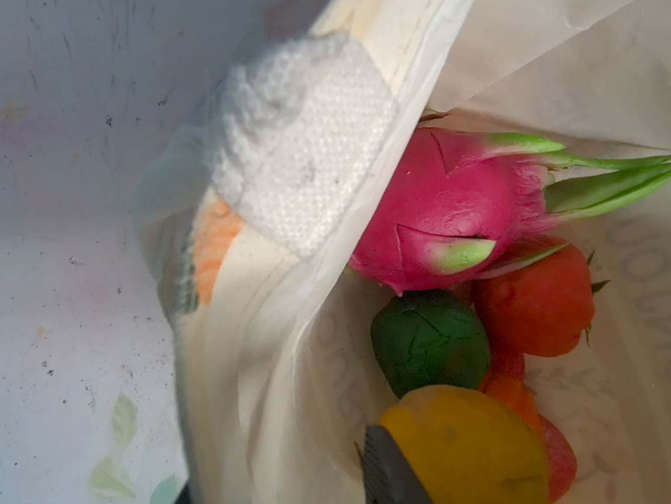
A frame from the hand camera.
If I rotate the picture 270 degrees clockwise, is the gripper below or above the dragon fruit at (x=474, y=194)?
below
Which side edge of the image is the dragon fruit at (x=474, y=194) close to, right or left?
right
